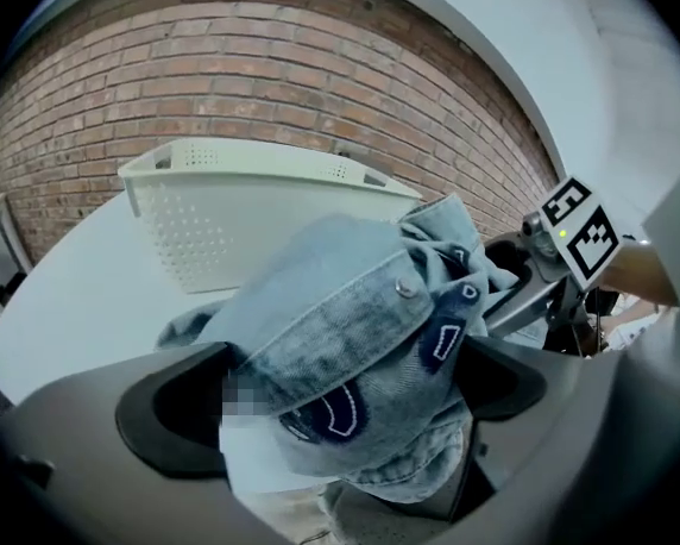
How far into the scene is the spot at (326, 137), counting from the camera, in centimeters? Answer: 43.6 centimeters, roughly.
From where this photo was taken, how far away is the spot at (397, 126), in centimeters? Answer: Its depth is about 44.4 centimeters.
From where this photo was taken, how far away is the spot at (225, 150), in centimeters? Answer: 25.5 centimeters or so.
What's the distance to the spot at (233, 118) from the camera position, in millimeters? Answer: 340 millimeters, roughly.
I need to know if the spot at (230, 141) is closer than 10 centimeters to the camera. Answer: No.
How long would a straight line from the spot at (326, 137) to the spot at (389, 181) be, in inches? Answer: Approximately 11.7 inches.
